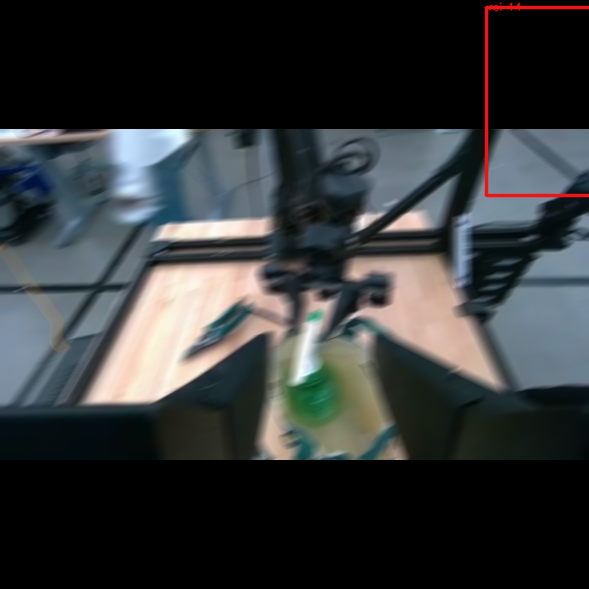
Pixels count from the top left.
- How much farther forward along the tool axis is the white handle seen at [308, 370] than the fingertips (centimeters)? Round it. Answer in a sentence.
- To be level with the white handle seen at [308, 370], the gripper must still advance 23 cm.
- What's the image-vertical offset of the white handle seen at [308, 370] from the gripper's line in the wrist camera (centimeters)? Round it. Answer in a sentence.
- Measured in the wrist cam image, the white handle seen at [308, 370]'s vertical distance from the end effector's aim line is 16 cm down.
